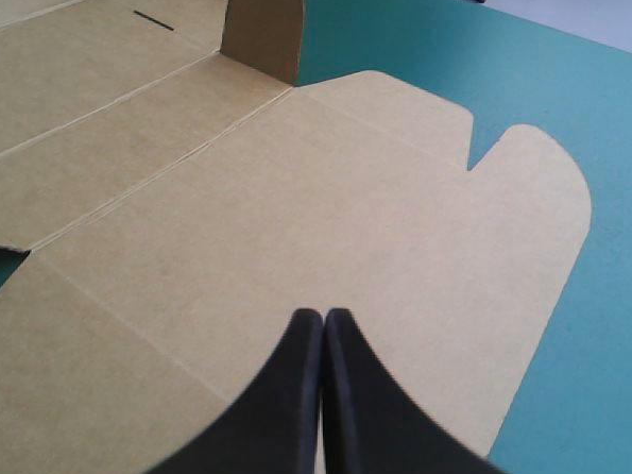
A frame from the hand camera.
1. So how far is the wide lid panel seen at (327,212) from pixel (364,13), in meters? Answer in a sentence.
A straight line from the wide lid panel seen at (327,212) to pixel (364,13) would be 0.336 m long.
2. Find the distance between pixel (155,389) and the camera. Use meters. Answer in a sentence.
Relative to the camera, pixel (155,389) sits at a depth of 0.273 m.
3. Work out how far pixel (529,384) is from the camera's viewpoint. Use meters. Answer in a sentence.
From where the picture was taken, pixel (529,384) is about 0.307 m away.
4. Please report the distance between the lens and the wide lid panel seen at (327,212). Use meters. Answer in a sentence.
The wide lid panel seen at (327,212) has a depth from the camera of 0.376 m.
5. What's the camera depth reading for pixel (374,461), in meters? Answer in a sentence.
Seen from the camera, pixel (374,461) lies at a depth of 0.066 m.
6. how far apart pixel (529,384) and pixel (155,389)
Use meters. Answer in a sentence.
A string stretched from pixel (529,384) to pixel (155,389) would measure 0.206 m.
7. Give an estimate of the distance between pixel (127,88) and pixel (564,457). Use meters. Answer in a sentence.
The vector from pixel (127,88) to pixel (564,457) has a length of 0.405 m.
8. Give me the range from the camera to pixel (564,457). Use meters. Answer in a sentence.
The distance between the lens and pixel (564,457) is 0.280 m.
